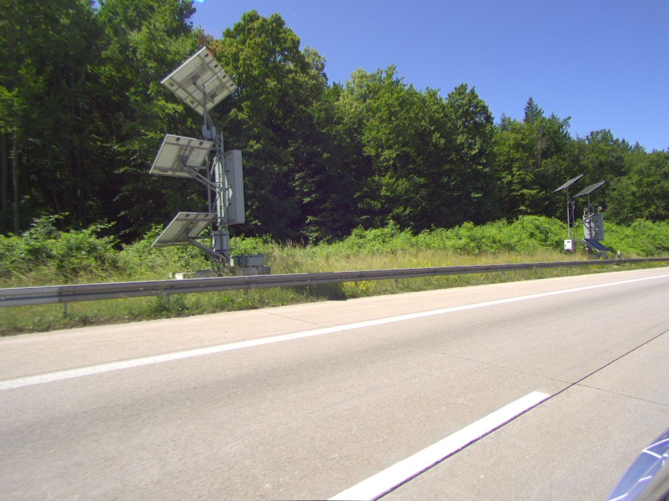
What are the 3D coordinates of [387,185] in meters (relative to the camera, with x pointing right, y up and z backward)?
(5.46, 6.50, -42.82)

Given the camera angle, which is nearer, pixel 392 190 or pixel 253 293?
pixel 253 293

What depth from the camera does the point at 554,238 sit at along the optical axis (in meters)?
33.0

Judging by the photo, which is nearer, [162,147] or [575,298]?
[162,147]

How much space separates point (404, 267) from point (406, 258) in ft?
7.74

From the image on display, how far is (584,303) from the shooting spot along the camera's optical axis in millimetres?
11164

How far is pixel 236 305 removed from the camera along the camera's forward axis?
31.6 ft

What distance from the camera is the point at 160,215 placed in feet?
94.5

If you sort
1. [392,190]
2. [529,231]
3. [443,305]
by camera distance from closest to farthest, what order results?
[443,305] < [529,231] < [392,190]

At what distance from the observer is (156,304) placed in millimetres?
8692

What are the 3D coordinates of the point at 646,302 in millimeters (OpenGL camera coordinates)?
(8487, -1358, -11578)

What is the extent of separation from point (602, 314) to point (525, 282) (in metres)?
8.28

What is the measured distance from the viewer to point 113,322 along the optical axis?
25.6ft

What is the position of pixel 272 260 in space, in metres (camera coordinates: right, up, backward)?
(-2.30, -0.34, -15.30)

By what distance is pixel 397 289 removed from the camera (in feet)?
44.5

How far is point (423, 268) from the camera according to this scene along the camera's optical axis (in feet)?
49.3

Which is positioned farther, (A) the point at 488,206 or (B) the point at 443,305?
(A) the point at 488,206

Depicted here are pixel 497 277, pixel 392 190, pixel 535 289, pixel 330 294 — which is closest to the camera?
pixel 330 294

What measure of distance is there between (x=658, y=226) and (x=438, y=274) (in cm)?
6224

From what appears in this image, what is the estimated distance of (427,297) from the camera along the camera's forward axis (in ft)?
39.7

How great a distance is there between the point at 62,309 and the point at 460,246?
2101 centimetres

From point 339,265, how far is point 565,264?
15434 millimetres

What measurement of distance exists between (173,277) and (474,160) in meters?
45.3
